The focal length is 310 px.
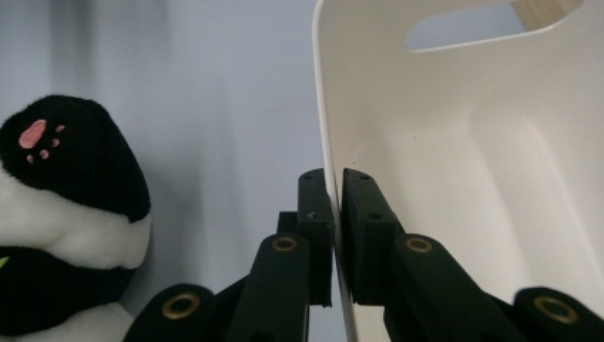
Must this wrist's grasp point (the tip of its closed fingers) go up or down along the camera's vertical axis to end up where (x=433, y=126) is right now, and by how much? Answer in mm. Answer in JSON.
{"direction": "up", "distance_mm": 41}

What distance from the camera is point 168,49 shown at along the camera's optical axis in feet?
0.943

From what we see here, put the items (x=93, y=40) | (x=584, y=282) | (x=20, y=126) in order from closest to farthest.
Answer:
1. (x=20, y=126)
2. (x=584, y=282)
3. (x=93, y=40)

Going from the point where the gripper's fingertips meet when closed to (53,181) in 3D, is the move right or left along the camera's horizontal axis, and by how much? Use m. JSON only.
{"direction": "left", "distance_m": 0.118}

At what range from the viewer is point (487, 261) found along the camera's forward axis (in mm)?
211

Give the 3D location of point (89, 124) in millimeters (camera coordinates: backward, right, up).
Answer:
(-136, -94, 20)

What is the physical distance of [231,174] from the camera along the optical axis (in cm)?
24.6

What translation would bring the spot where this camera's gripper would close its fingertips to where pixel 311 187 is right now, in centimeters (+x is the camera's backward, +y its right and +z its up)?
(1.9, -0.6, 0.2)

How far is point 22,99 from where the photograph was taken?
28.4cm

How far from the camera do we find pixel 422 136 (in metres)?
0.239

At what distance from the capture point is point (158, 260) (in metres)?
0.232

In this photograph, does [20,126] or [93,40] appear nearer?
[20,126]

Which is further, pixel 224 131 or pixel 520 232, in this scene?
pixel 224 131

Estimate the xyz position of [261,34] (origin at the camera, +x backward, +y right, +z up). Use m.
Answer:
(-0.283, -0.037, 0.125)

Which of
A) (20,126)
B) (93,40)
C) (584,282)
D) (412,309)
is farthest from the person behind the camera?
(93,40)

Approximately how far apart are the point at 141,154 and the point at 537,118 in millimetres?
305

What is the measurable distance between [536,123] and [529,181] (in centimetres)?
4.2

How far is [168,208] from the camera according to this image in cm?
24.2

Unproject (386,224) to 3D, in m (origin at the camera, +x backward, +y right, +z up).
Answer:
(-0.073, 0.020, -0.013)

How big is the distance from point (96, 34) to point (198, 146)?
0.167 meters

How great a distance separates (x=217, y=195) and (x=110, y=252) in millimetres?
89

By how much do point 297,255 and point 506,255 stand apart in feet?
0.681

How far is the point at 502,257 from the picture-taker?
211mm

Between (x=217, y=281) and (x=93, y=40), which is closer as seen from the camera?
(x=217, y=281)

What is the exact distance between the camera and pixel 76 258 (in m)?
0.154

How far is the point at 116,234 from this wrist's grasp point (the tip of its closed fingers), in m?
0.126
